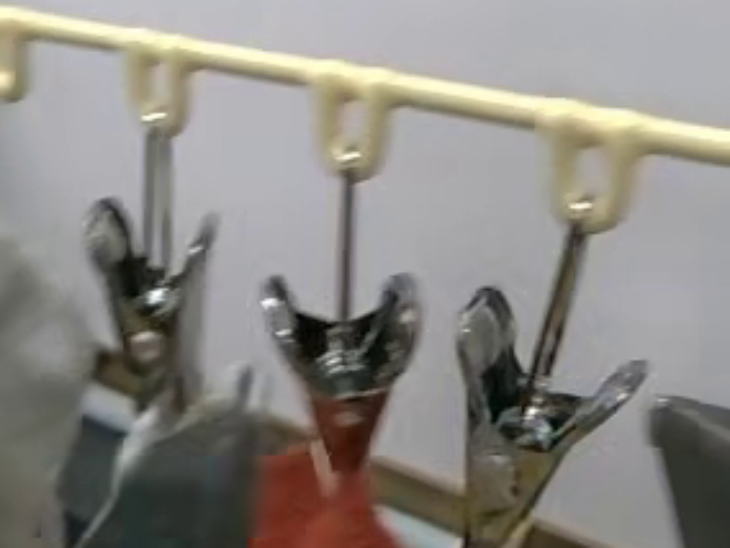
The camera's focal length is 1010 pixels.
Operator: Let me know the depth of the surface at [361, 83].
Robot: 19.7 centimeters
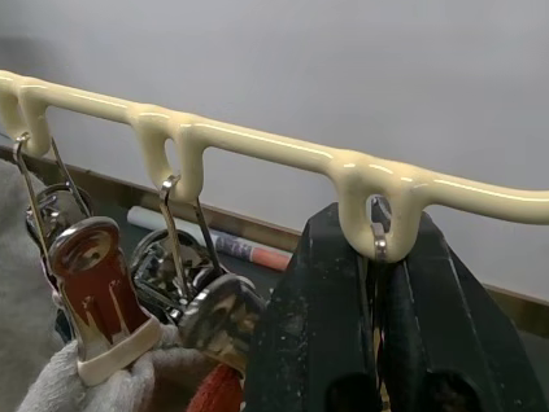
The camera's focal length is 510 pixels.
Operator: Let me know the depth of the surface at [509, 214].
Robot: 6.7 centimeters
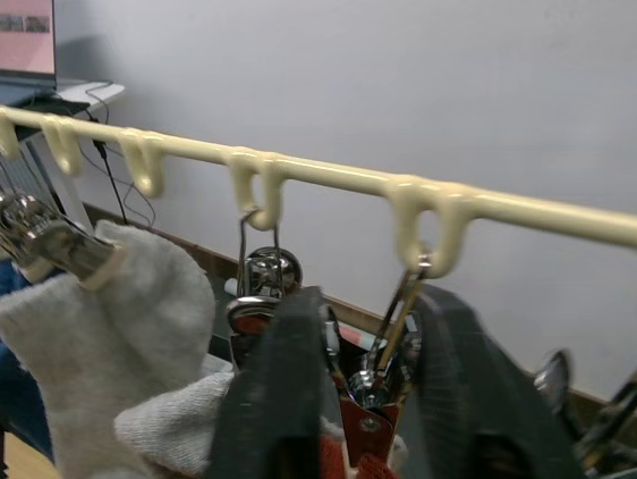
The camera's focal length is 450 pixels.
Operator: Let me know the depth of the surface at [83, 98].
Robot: 97.6 centimeters
